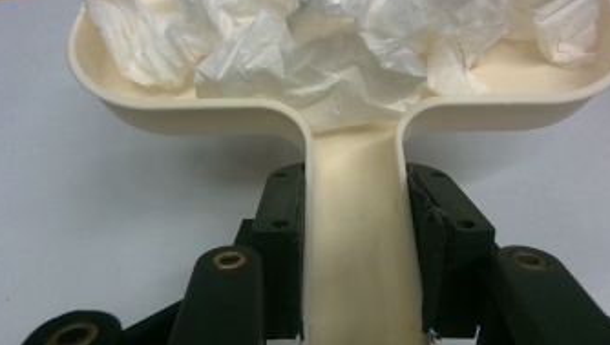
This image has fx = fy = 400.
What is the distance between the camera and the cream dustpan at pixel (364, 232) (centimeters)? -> 9.7 cm
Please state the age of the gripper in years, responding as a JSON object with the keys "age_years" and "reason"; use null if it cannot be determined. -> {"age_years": null, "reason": "The age of the gripper cannot be determined from the photo."}
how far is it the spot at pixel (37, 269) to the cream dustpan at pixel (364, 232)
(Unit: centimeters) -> 15.3 cm
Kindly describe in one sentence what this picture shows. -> The picture shows a dark gripper grasping a cream dustpan-like scoop that contains crumpled, white, thin material, above a plain pale surface.
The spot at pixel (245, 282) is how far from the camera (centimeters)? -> 6.1 cm
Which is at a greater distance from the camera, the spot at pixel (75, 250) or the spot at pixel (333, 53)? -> the spot at pixel (75, 250)
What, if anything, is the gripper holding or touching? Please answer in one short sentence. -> The gripper is holding the handle of a cream dustpan-like scoop between its two jaws.
